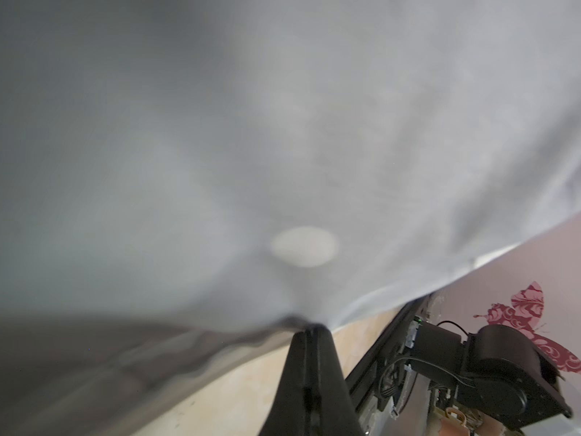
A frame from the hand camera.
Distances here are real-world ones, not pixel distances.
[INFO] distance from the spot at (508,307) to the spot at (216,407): 0.685 m.
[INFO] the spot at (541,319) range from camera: 0.490 m.
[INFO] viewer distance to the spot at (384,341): 0.280 m.
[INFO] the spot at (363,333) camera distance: 0.236 m.
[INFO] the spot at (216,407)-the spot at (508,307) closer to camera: The spot at (216,407).
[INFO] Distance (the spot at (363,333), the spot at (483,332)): 0.177 m.
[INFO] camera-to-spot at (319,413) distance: 0.059 m.
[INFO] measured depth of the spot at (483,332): 0.289 m.
